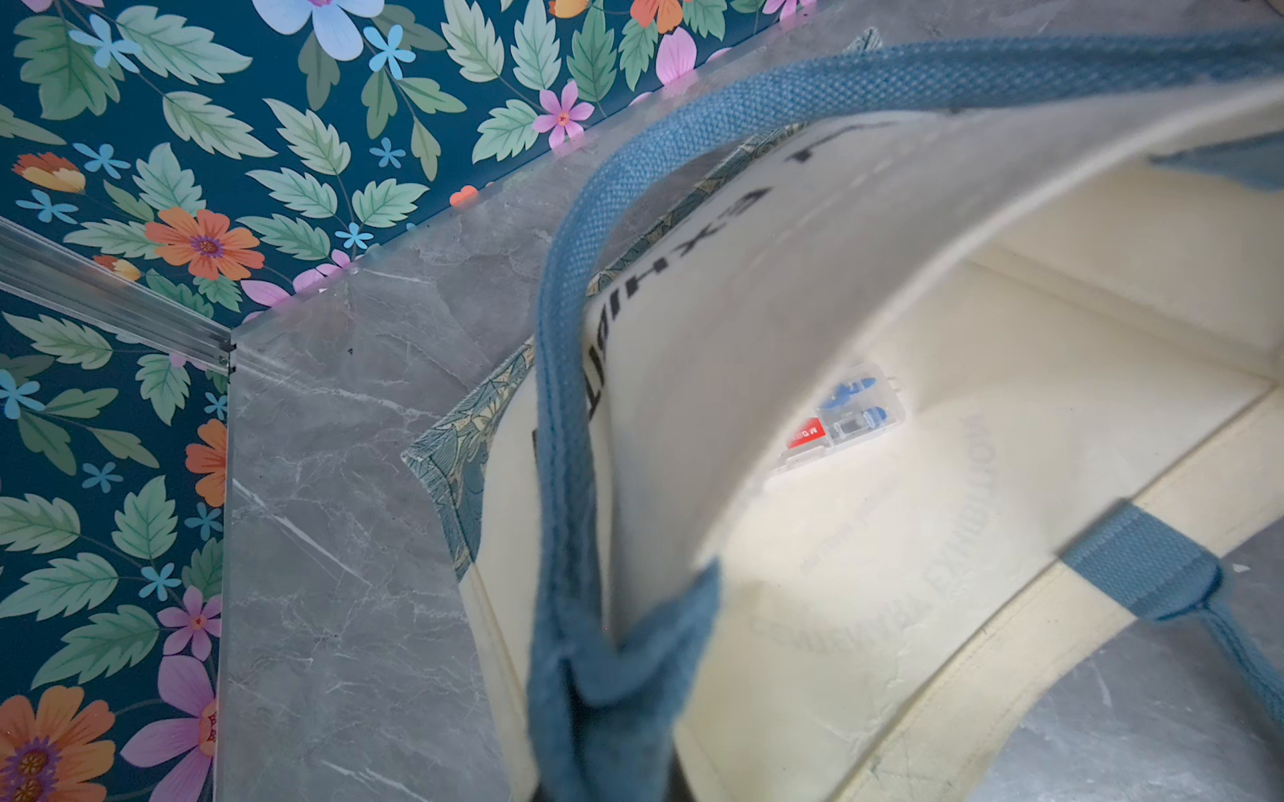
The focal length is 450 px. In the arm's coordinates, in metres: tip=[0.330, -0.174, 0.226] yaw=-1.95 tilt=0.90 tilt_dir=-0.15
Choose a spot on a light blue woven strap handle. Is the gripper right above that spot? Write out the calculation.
Light blue woven strap handle: pixel (604, 694)
Going straight down, the gripper lands at: (712, 625)
Error right in the picture: about 0.003 m
Error up in the picture: about -0.003 m
Picture right, in the arm's axes = (cos(yaw), sin(yaw)) = (cos(-1.95), sin(-1.95)) = (-0.370, -0.929)
Picture up, in the arm's axes = (-sin(yaw), cos(yaw)) = (0.929, -0.370)
Move = error right * picture right + error up * picture up = 0.003 * (-0.370, -0.929) + (-0.003) * (0.929, -0.370) = (-0.004, -0.002) m
Goal = tip + move = (0.330, -0.174) + (-0.004, -0.002) = (0.326, -0.176) m
Length of the move = sqrt((-0.004)^2 + (-0.002)^2) = 0.004 m
Lined up (within 0.02 m)? 0.004 < 0.02, so yes
